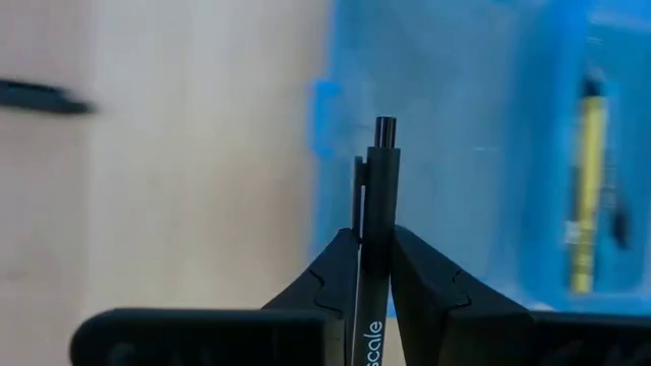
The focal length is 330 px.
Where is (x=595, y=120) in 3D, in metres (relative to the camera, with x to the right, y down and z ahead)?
(0.188, -0.047, 0.229)

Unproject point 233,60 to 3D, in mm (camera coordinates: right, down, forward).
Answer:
(-53, -71, 184)

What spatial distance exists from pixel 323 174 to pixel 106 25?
13.8cm

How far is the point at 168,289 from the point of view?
0.583 feet

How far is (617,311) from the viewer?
0.819 ft

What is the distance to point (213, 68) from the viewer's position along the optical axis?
18.1cm

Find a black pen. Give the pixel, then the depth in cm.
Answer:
(375, 234), 9.2 cm

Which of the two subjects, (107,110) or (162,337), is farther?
(107,110)

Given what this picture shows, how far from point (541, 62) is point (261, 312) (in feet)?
0.829

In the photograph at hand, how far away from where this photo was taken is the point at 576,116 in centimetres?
22.7

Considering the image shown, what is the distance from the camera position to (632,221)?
0.824 feet

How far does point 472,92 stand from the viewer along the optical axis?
219 mm

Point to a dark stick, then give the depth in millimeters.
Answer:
(41,97), 162 millimeters

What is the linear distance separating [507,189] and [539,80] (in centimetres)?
7.5

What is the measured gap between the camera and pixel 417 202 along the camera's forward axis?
0.692ft

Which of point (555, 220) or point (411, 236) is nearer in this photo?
point (411, 236)

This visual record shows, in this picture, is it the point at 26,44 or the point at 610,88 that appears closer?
the point at 26,44

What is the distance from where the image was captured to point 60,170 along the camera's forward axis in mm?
165

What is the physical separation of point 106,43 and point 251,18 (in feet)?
0.251
